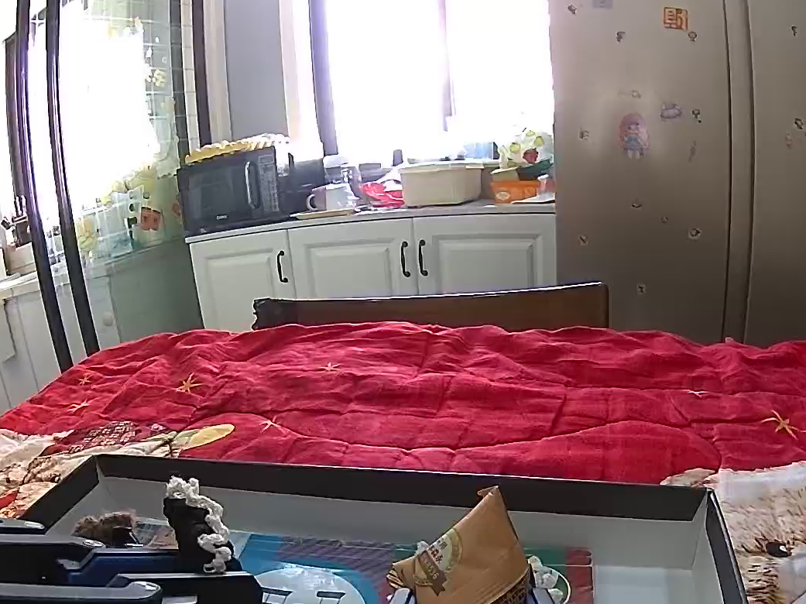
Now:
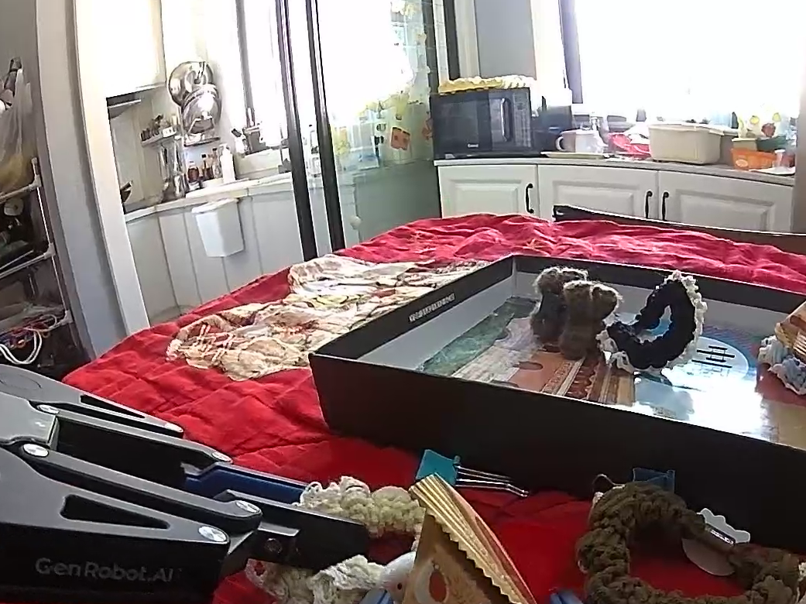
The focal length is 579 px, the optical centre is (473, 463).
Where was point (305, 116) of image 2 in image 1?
[46, 212]
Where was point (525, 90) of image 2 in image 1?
[270, 149]
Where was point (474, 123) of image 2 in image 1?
[222, 192]
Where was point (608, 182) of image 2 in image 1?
[362, 238]
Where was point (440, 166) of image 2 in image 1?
[191, 243]
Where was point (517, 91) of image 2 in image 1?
[263, 152]
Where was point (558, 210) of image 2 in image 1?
[256, 307]
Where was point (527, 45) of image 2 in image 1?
[279, 99]
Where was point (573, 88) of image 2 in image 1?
[325, 139]
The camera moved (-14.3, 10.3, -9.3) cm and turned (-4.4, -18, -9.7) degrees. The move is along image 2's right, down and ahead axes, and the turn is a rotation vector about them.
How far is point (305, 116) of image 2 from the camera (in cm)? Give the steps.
Same point in image 1: (46, 212)
Lens distortion: too large to triangulate
Depth by eye ~ 166.6 cm
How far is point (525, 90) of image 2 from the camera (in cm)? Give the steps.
Same point in image 1: (270, 149)
Lens distortion: too large to triangulate
Depth by eye ~ 174.2 cm
